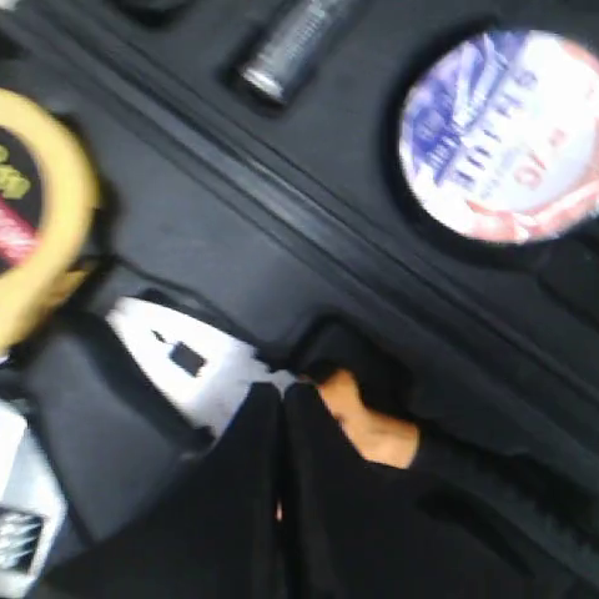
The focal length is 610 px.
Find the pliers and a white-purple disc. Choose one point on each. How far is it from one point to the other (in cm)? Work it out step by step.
Pliers: at (241, 376), depth ~ 15.9 cm
White-purple disc: at (514, 131), depth ~ 14.5 cm
Offset in the image plane ~ 8.8 cm
Depth offset = 15.9 - 14.5 = 1.4 cm
Straight-line distance = sqrt(offset in the image plane**2 + depth offset**2) = sqrt(8.8**2 + 1.4**2) = 8.9 cm
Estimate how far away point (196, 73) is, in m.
0.159
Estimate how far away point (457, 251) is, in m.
0.149
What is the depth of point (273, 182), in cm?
15.3
